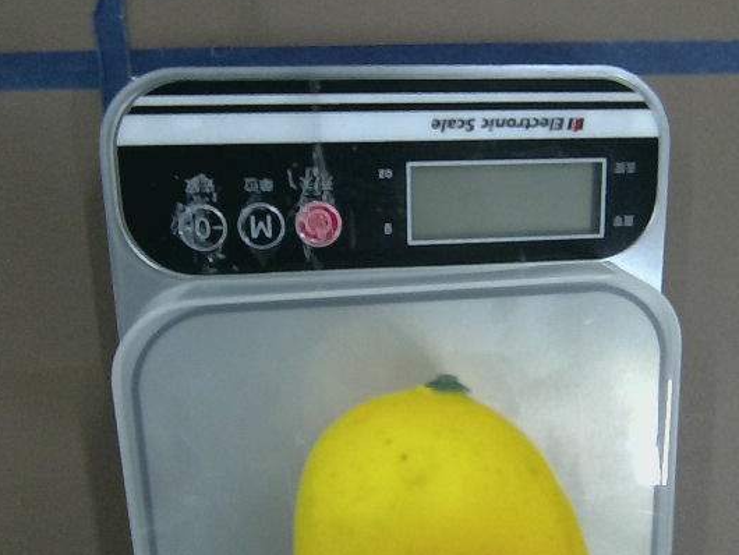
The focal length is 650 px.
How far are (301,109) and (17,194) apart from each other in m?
0.08

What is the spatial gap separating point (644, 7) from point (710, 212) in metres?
0.07

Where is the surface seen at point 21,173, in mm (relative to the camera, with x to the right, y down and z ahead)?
(-95, -28, 181)

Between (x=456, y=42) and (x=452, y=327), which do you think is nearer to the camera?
(x=452, y=327)

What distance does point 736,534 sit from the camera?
219 millimetres

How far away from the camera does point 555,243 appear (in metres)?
0.18

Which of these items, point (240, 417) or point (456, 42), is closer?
point (240, 417)

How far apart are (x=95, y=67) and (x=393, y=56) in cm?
8.1

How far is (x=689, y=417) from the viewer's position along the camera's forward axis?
210mm

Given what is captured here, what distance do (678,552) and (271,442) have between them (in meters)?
0.15

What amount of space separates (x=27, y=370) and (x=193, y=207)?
0.239 feet

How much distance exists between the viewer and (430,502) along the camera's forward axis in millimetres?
138

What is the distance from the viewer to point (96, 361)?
190 millimetres

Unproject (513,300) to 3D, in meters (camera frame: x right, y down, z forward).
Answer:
(0.037, 0.006, 0.165)

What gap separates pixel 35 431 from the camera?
19.2 centimetres

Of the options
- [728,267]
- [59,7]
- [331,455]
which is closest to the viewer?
[331,455]

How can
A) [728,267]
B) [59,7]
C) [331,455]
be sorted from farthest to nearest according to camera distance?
[728,267], [59,7], [331,455]

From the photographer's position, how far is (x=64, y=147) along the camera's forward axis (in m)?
0.18

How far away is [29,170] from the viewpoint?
18.1 centimetres

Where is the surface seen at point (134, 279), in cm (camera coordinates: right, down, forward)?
(-6.1, 0.1, 17.0)

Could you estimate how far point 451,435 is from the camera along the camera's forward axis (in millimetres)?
149

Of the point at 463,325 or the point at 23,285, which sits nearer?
the point at 463,325
